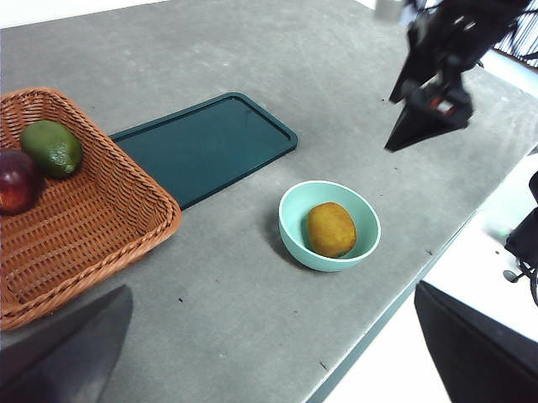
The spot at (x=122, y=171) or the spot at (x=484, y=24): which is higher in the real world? spot at (x=484, y=24)
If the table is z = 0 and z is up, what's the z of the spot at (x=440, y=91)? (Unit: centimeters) 20.5
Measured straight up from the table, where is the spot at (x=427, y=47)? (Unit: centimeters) 22.6
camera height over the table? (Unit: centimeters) 37.7
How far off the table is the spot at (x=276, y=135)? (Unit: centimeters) 0.0
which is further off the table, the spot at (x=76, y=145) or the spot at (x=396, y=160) spot at (x=76, y=145)
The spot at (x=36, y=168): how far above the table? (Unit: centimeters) 5.3
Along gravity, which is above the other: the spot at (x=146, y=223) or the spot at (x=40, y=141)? spot at (x=40, y=141)
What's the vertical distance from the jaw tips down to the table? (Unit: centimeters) 26.8
